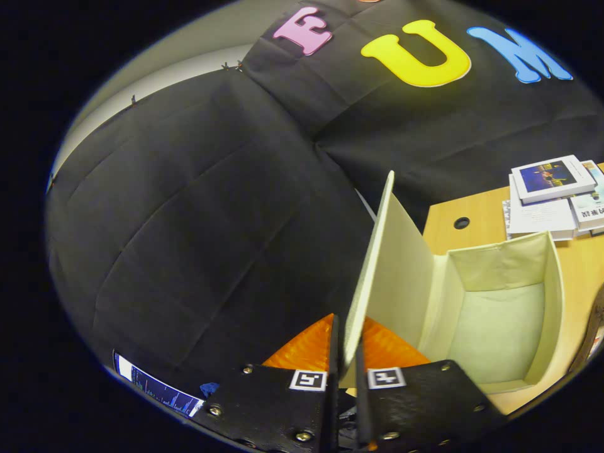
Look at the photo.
Depth-wise, which is further back, the surface at (256, 113) or the surface at (500, 134)?
A. the surface at (256, 113)
B. the surface at (500, 134)
Answer:
A. the surface at (256, 113)
Estimate the distance from the camera to the surface at (513, 160).
A. 38.0 cm
B. 60.0 cm
Answer:
A. 38.0 cm
From this vantage point, how far off is the surface at (309, 133)?
A. 184.3 cm
B. 86.9 cm
Answer:
B. 86.9 cm
Estimate the camera's range to the surface at (196, 359).
A. 162.6 cm
B. 84.1 cm
C. 43.6 cm
D. 22.5 cm
Answer:
C. 43.6 cm
Roughly how far is the surface at (187, 328) from the surface at (500, 134) in the actual scene?
A. 119.7 cm
B. 252.0 cm
Answer:
A. 119.7 cm
What depth would a depth sensor at the camera report for the surface at (187, 328)?
A. 68.6 cm
B. 46.2 cm
Answer:
B. 46.2 cm
Please report the distance between the lens and the surface at (177, 204).
A. 53.6 cm
B. 34.9 cm
C. 22.7 cm
D. 82.5 cm
Answer:
A. 53.6 cm
